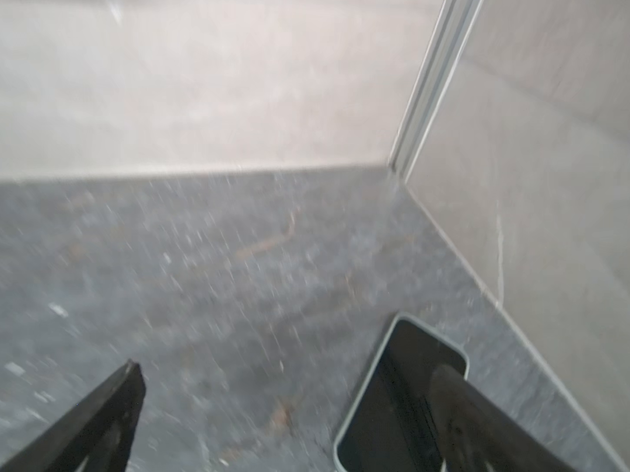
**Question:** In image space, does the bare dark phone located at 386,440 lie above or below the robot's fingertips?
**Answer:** In the picture, the bare dark phone located at 386,440 is below the robot's fingertips.

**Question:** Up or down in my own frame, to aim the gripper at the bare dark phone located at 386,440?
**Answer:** Move the gripper down.

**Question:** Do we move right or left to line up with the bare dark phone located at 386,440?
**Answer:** Confirmed: right.

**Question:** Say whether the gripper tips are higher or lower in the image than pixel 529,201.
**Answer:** The gripper tips are lower in the image.

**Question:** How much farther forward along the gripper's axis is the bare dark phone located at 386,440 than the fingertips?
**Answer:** Roughly 6.9 cm.

